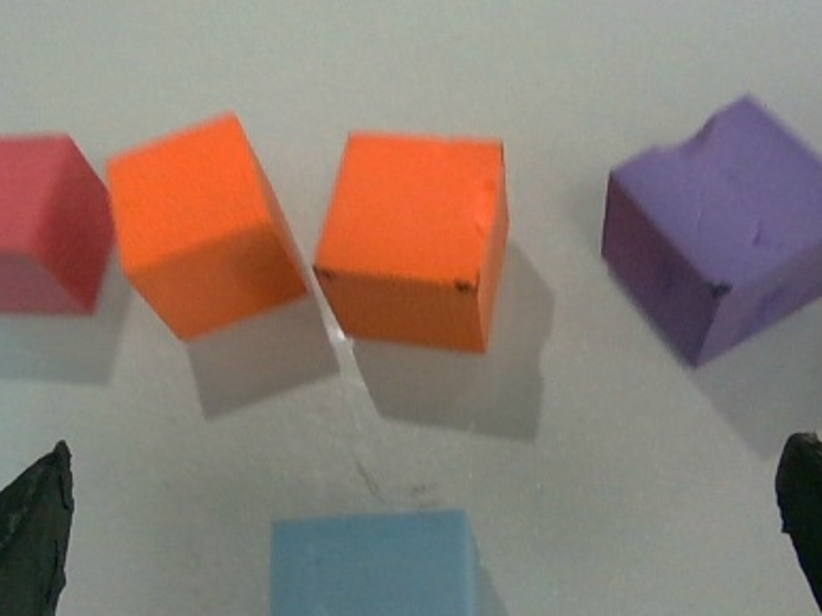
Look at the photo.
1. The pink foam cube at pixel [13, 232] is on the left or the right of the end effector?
left
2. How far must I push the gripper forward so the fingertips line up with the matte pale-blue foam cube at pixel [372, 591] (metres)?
Around 0.087 metres to go.
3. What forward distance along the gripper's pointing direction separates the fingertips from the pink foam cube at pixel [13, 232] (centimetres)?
It's 23.1 centimetres.
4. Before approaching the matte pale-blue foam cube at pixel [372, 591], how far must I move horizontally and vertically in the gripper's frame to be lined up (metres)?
Move the gripper 0.007 metres right and 0.129 metres down.
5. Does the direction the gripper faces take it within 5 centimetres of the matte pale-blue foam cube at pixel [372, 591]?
no
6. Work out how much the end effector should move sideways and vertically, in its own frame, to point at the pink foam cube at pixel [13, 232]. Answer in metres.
The alignment correction needed for the pink foam cube at pixel [13, 232] in the gripper's frame is 0.134 metres left and 0.089 metres down.
